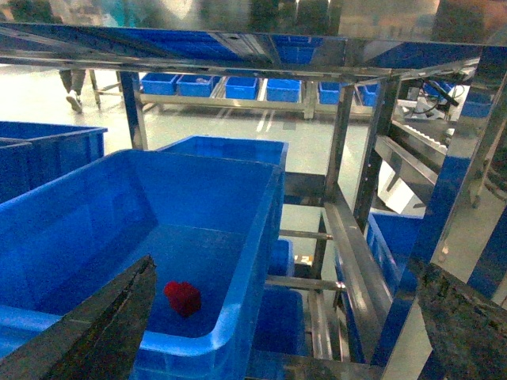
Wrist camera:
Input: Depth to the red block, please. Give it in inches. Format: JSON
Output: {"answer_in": 17.7}
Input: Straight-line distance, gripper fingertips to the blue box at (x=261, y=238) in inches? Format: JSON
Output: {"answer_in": 11.0}
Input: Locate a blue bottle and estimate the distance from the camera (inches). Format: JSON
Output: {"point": null, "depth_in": null}
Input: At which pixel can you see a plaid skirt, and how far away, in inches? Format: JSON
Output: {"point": null, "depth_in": null}
